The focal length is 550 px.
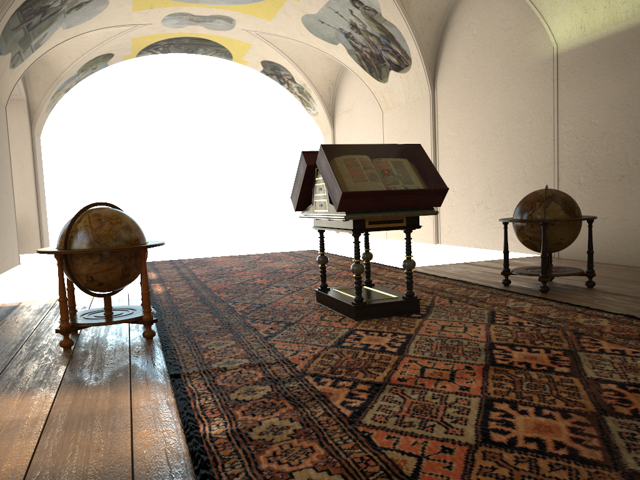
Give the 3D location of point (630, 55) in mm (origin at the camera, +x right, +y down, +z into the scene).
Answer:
(5243, -3297, 9364)

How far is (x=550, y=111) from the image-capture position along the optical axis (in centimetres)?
1129

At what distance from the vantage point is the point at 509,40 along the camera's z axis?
1232 centimetres

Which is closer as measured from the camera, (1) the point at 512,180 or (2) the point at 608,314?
(2) the point at 608,314

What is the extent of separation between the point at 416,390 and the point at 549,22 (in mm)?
9658

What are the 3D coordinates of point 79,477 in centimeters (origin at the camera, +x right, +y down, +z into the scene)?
(-122, 115, 281)

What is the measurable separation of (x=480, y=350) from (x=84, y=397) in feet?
10.4

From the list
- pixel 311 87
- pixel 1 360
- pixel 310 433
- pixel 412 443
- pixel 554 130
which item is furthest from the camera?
pixel 311 87

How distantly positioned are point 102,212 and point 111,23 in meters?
13.4

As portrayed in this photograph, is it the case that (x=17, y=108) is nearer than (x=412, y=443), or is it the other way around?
(x=412, y=443)

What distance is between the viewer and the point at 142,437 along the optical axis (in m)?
3.28

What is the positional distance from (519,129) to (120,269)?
965 cm

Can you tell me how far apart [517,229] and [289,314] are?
11.5 ft

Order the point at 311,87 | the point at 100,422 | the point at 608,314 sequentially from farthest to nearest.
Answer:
the point at 311,87, the point at 608,314, the point at 100,422

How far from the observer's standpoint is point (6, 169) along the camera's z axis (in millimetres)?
14273

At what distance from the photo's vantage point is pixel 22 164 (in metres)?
18.8

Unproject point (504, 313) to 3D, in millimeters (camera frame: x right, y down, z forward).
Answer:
(2032, 688, 6119)

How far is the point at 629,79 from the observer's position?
370 inches

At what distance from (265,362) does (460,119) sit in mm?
11363

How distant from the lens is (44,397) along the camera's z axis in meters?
4.07

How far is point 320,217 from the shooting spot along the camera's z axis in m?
6.47

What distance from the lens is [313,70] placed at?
21.2 meters

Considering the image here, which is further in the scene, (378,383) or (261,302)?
(261,302)
